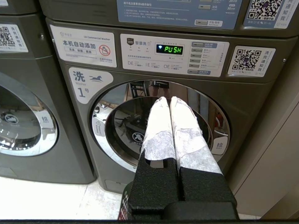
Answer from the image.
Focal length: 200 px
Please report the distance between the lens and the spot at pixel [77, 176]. Roughly 1.176 meters.
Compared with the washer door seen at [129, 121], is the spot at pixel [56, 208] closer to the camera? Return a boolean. False
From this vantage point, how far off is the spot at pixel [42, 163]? Estimated at 1.092 meters.
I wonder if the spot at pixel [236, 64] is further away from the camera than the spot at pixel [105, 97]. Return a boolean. False
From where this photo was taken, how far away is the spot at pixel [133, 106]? 0.700 meters.
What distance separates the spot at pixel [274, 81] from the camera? Maybe 0.637 meters.
